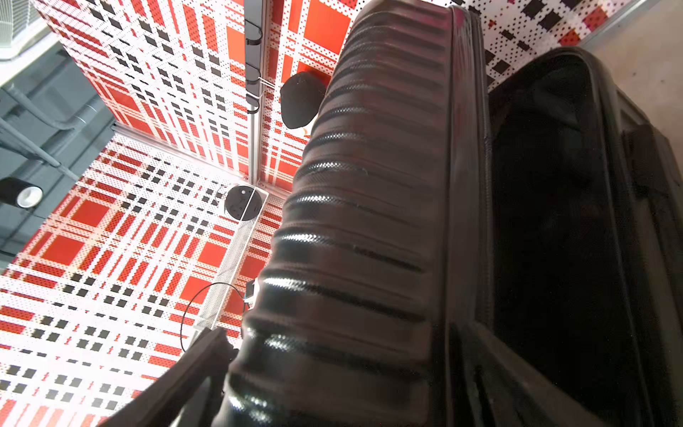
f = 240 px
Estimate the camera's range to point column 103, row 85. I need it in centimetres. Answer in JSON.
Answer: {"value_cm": 68.9}
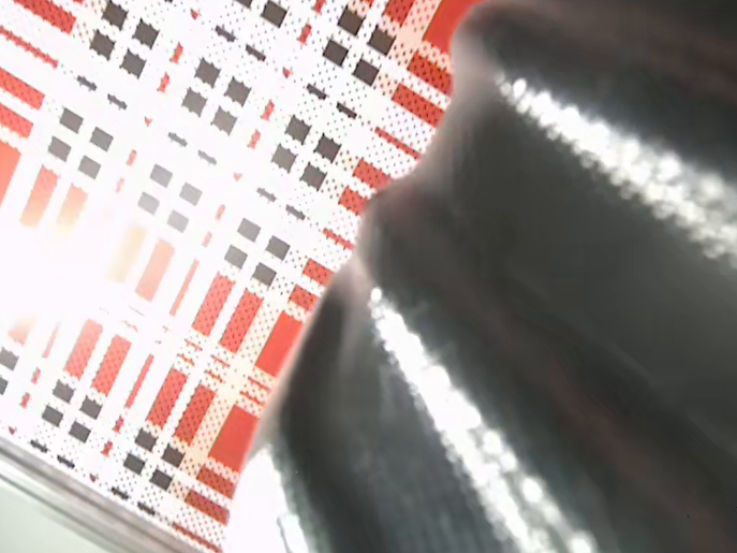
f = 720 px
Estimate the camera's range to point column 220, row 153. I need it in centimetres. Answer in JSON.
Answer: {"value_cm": 74.5}
